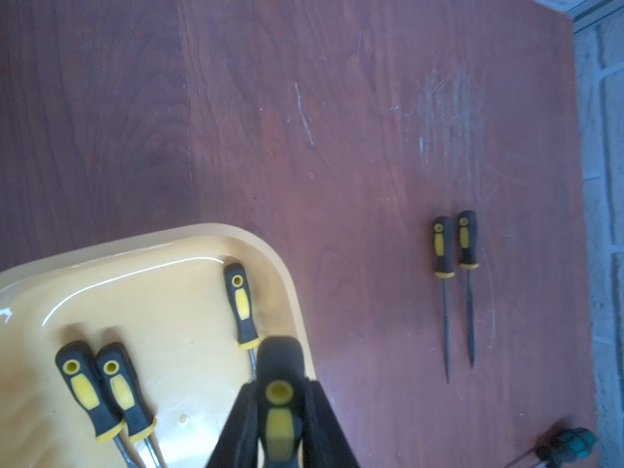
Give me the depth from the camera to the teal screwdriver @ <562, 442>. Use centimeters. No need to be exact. About 40 centimeters
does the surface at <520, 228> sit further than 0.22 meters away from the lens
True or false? True
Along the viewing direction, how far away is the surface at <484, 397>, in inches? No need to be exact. About 13 inches
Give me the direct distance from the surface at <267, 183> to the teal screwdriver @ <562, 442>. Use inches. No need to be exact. About 21 inches
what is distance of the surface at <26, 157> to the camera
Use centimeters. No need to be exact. About 15 centimeters
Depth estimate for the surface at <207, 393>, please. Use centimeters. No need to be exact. About 19 centimeters
